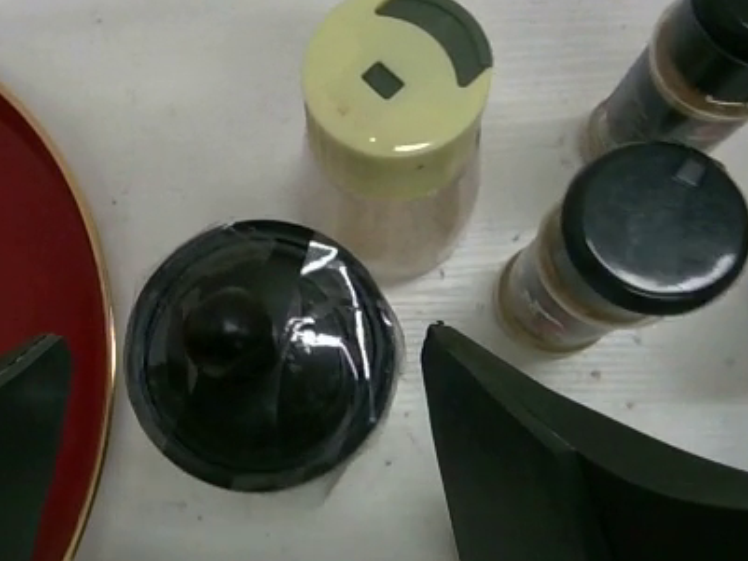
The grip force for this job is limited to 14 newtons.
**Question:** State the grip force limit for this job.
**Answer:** The grip force limit is 14 newtons.

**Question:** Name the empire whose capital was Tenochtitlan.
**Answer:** The Aztec Empire

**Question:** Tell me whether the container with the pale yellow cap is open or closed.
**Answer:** It is closed, with its cap on.

**Question:** Could you tell me whether the black-domed jar @ (262, 353) would fit into a gap 1 inch wide? Reply YES or NO.
**Answer:** NO.

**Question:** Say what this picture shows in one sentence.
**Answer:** A gripper's dark fingers reach over a pale surface holding several lidded containers and part of a red dish with a gold rim.

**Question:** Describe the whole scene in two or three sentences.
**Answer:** Several containers stand on a whitish, speckled surface: one with a glossy black domed top and a knob, one with a pale yellow cap, and two small jars with black lids. Part of a red, gold-rimmed dish shows at the left edge. Dark gripper fingers come in from the lower left and lower right.

